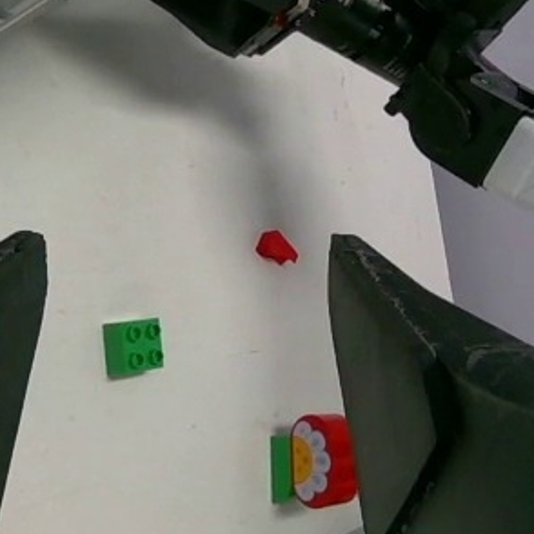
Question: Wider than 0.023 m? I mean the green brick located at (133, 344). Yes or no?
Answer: yes

